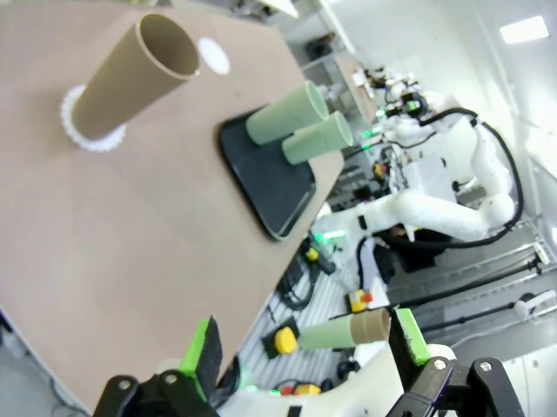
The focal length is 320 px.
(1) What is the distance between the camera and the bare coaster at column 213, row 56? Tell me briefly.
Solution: It's about 25.1 inches away.
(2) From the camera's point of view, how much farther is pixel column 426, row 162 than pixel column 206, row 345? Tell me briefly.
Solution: The gap is 93.6 inches.
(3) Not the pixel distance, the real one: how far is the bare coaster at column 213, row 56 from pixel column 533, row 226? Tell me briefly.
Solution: About 181.5 inches apart.
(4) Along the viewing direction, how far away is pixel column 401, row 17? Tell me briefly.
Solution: Roughly 157.3 inches from the viewpoint.
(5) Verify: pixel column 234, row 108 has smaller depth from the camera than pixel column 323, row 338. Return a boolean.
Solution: True
